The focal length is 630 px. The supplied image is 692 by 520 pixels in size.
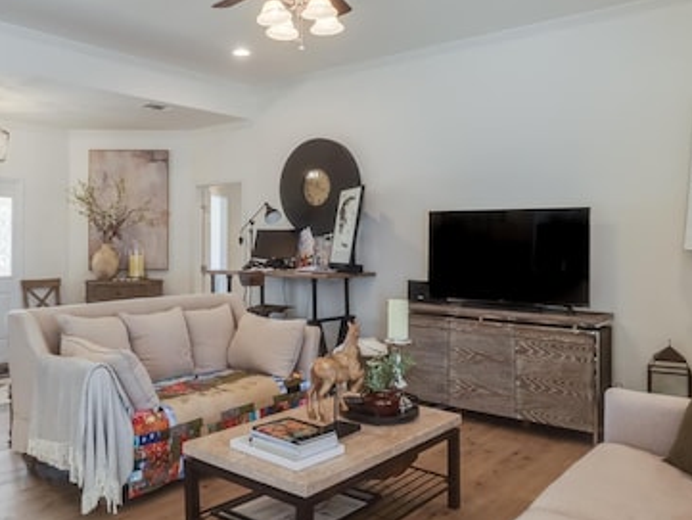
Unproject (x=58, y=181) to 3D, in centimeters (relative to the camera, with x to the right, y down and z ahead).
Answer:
(-329, -90, 686)

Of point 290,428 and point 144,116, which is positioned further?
point 144,116

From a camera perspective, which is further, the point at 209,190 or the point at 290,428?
the point at 209,190

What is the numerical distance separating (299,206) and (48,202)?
9.76 feet

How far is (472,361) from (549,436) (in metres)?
0.69

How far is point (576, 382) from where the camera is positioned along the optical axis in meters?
4.31

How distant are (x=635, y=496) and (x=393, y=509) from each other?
1.20 m

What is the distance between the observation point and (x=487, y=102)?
5.11 metres

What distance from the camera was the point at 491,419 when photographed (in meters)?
4.84

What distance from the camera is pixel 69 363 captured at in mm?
3051

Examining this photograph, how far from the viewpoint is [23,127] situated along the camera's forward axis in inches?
256

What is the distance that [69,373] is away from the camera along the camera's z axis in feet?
9.94

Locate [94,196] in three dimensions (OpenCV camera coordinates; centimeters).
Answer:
(-292, -73, 701)

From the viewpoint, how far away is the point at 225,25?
14.9ft

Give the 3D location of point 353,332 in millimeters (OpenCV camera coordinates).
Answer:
(24, 346, 3040)

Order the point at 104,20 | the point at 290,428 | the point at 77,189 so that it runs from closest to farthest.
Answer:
the point at 290,428 → the point at 104,20 → the point at 77,189

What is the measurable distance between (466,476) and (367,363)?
107 cm

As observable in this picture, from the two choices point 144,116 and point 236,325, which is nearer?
point 236,325

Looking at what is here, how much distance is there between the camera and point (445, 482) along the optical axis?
3422 mm

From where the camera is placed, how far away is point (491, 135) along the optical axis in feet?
16.7

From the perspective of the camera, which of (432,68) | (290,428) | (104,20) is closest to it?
(290,428)

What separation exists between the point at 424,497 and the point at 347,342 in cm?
92

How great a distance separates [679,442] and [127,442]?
2374 mm
